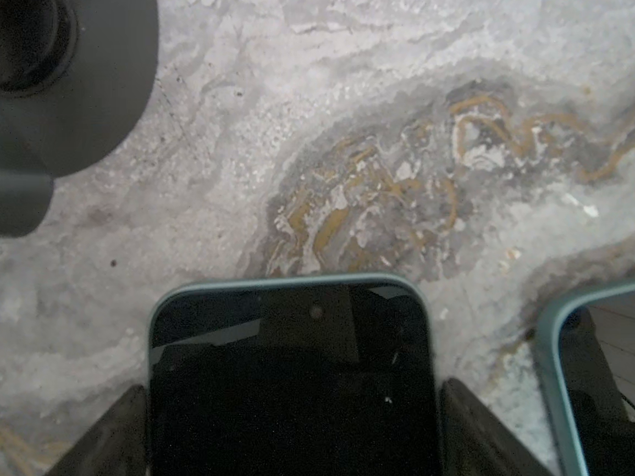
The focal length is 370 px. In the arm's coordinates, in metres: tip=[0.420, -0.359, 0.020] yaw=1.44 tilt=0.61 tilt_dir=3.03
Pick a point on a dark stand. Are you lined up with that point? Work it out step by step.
Dark stand: at (50, 40)
Where the gripper would land, going straight down: (290, 406)
Gap right in the image ≈ -0.068 m
Gap up in the image ≈ 0.093 m
Image right, in the arm's axes = (cos(yaw), sin(yaw)) = (cos(1.44), sin(1.44)) = (0.130, 0.991)
Image up, in the arm's axes = (-sin(yaw), cos(yaw)) = (-0.991, 0.130)
Move = gap right * image right + gap up * image up = -0.068 * (0.130, 0.991) + 0.093 * (-0.991, 0.130) = (-0.101, -0.055) m
Target = tip + move = (0.420, -0.359) + (-0.101, -0.055) = (0.319, -0.414) m
Length of the move = sqrt((-0.101)^2 + (-0.055)^2) = 0.115 m
Lined up (within 0.02 m)? 0.115 >= 0.02, so no
